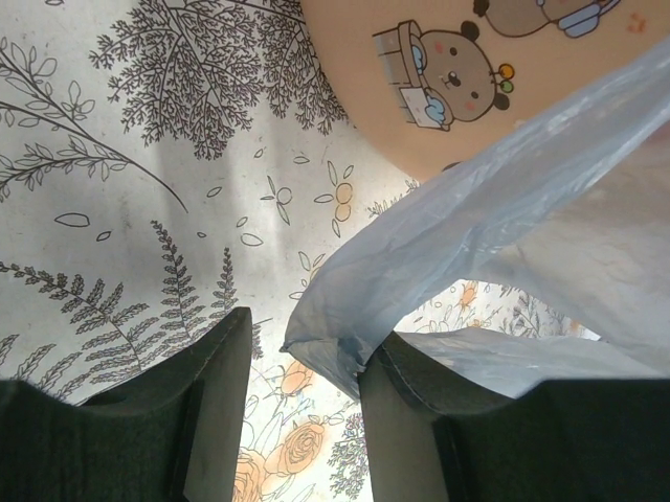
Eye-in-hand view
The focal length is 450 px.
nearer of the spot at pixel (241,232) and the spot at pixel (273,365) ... the spot at pixel (241,232)
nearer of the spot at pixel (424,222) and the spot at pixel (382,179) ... the spot at pixel (424,222)
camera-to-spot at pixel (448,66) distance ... 128 millimeters
